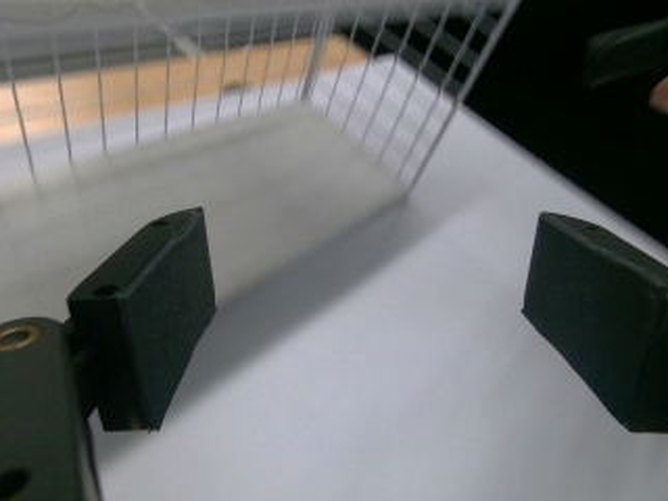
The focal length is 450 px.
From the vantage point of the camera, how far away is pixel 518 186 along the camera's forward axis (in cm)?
50.5

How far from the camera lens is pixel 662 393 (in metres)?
0.078

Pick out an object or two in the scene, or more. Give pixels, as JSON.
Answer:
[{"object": "wire basket", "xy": [211, 84]}]

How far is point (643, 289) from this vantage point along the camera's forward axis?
0.077 meters

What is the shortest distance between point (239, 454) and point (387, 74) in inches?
19.13

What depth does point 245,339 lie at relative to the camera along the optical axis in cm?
28.6

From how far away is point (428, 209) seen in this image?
0.427 metres

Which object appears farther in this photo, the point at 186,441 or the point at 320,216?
the point at 320,216

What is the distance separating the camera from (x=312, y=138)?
425 millimetres

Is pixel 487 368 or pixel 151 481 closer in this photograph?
pixel 151 481

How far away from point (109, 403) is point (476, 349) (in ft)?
0.984

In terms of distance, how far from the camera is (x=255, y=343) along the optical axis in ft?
0.937

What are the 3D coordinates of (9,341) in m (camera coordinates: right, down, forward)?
(-0.047, 0.013, 0.066)

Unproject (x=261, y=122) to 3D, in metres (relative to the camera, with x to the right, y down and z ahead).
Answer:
(-0.067, -0.120, 0.424)

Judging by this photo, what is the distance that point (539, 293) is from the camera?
104 mm

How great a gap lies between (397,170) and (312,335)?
214 millimetres

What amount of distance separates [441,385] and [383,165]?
21.1 cm

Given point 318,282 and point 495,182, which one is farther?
point 495,182
